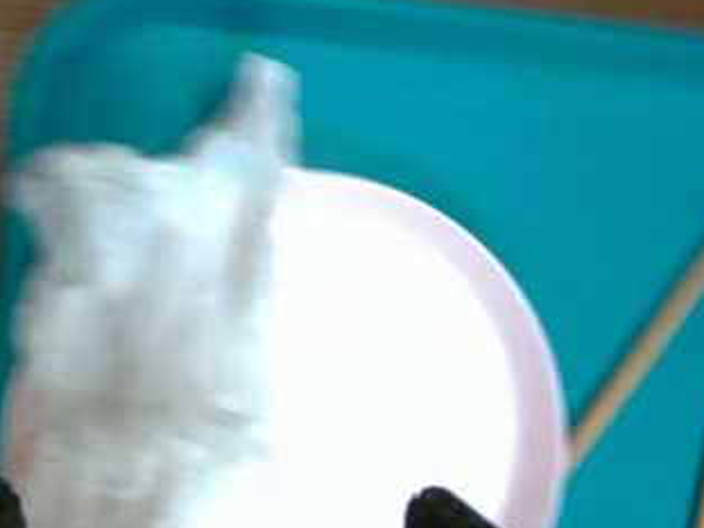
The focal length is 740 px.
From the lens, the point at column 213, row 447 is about 22.5 centimetres away.
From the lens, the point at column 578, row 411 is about 29.9 centimetres away.
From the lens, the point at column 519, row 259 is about 28.7 centimetres away.
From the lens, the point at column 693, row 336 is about 31.3 centimetres away.
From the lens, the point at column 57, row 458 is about 21.5 centimetres away.
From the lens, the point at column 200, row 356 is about 22.2 centimetres away.
